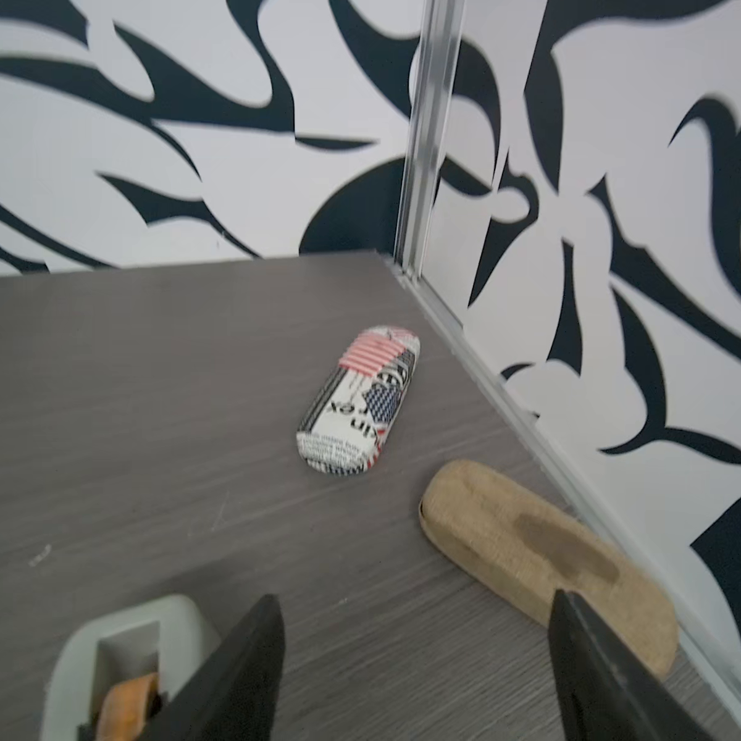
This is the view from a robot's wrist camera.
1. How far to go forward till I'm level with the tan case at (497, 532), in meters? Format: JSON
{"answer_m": 0.125}
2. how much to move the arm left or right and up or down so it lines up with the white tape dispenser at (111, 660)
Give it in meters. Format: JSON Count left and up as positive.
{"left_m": 0.131, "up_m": -0.086}
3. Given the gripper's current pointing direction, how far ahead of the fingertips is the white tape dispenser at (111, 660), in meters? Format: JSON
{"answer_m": 0.040}
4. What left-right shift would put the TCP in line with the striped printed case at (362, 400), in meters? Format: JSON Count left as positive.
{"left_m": 0.051}
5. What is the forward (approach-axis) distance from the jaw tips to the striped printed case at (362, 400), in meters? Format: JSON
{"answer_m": 0.205}
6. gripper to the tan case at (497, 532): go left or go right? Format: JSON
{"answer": "right"}
